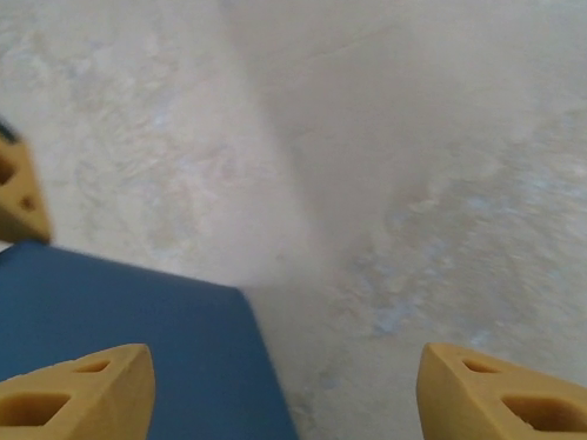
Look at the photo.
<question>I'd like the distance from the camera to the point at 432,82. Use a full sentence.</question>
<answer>The depth of the point at 432,82 is 0.259m.</answer>
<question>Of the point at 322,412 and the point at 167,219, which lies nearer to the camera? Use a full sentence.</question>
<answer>Of the point at 322,412 and the point at 167,219, the camera is closer to the point at 322,412.</answer>
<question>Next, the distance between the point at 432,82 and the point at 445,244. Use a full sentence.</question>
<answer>As the crow flies, the point at 432,82 to the point at 445,244 is 0.092m.</answer>
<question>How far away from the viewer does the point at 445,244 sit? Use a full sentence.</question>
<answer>The point at 445,244 appears at a camera distance of 0.237m.</answer>
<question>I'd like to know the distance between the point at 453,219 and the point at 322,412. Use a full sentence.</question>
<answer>In the real scene, the point at 453,219 and the point at 322,412 are separated by 0.120m, point to point.</answer>
